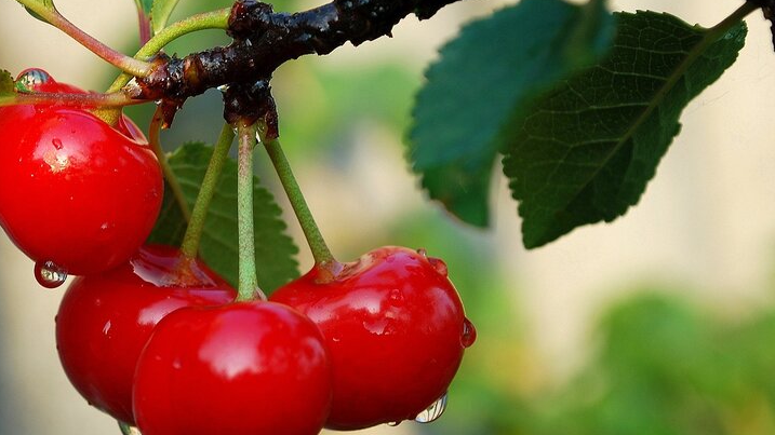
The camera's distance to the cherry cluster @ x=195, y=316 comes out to 165 millimeters.
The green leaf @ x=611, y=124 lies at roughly 186 millimeters from the camera.
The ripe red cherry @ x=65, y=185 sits 167 millimeters from the camera.
